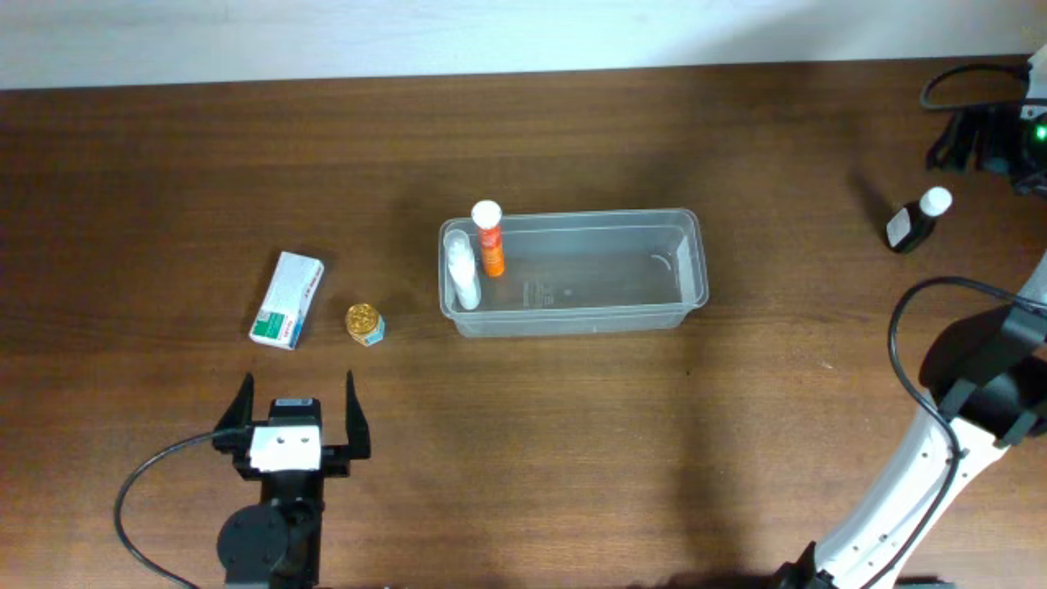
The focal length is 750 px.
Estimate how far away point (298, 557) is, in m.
0.62
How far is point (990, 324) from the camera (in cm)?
55.9
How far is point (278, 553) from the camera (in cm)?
58.9
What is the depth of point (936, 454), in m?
0.62
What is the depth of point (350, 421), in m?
0.72
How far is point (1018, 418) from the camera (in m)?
0.59
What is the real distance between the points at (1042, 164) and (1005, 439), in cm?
28.0
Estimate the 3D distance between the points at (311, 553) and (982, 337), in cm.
58.1
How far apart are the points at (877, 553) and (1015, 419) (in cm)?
16.5
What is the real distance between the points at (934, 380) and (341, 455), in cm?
52.1
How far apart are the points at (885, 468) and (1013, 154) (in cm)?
33.4
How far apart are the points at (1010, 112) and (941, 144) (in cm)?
7.9
